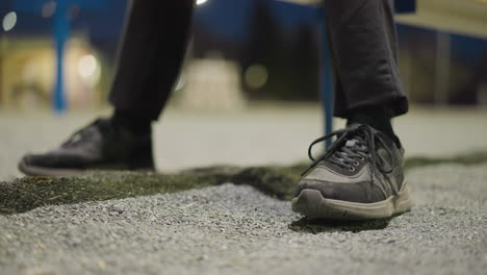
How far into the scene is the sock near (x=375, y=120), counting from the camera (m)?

1.3 m or so.

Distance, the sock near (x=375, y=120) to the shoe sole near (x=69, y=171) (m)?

Around 0.6 m.

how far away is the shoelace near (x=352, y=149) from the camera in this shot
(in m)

It's about 1.3 m away.

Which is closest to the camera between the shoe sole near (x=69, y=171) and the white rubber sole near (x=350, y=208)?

The white rubber sole is the nearer one.

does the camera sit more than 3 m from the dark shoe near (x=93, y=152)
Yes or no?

no

